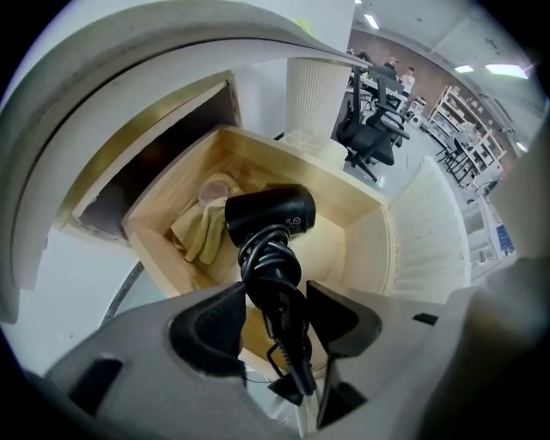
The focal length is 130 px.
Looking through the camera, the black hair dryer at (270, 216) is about 0.16 m away.
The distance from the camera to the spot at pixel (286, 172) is 0.20 m.
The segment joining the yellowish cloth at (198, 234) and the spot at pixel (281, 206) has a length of 0.16 m.
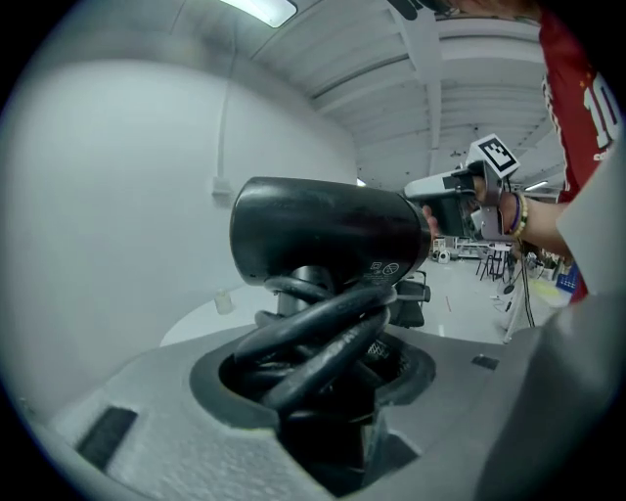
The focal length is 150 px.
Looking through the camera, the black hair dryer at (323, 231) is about 0.09 m away.
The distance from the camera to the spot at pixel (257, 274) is 0.10 m.
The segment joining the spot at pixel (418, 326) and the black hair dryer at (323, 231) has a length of 1.61 m.
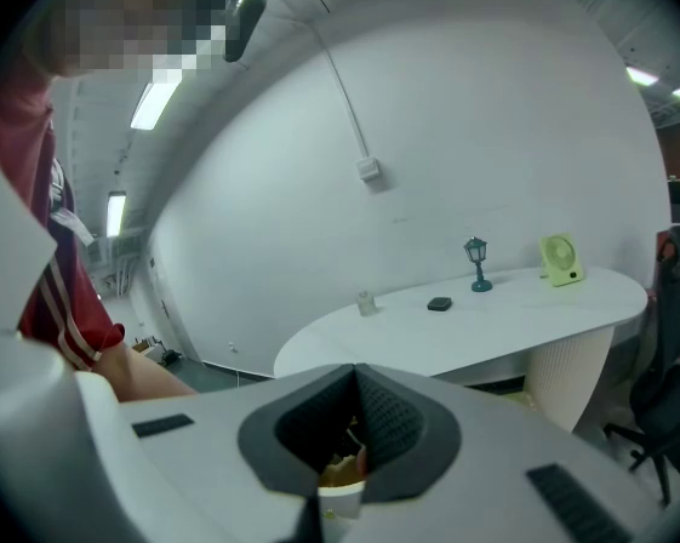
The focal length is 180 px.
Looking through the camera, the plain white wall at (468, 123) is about 0.56 m away.
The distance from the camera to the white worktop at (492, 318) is 0.40 m.
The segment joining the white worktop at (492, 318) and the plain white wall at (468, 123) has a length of 0.81 m.
